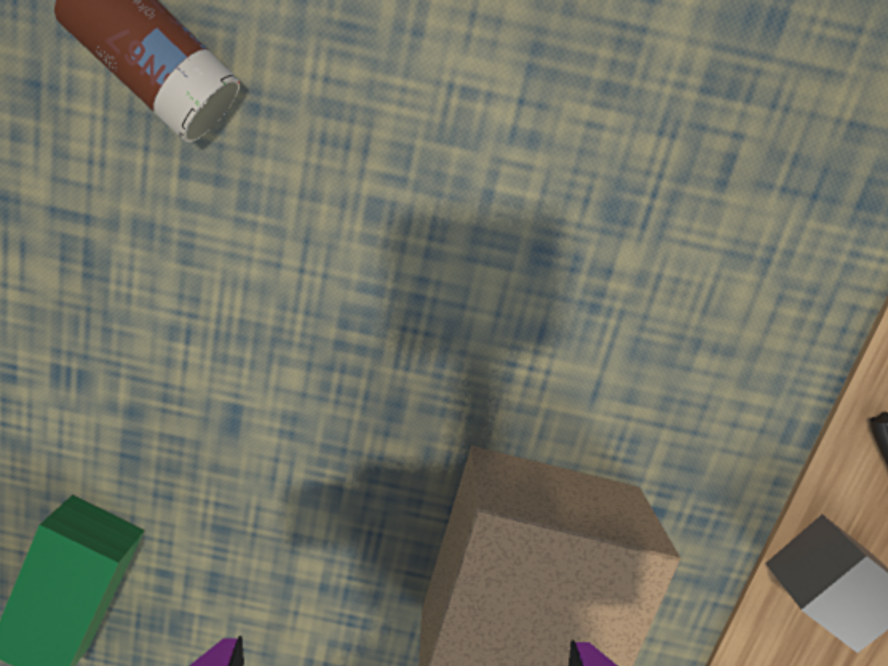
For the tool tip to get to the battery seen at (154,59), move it 75 mm to the left, 123 mm up and 105 mm forward.
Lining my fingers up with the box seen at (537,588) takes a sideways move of 43 mm to the right.
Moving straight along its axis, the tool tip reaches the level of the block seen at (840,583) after 90 mm.
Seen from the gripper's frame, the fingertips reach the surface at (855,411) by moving 162 mm to the right, 9 mm up and 117 mm forward.
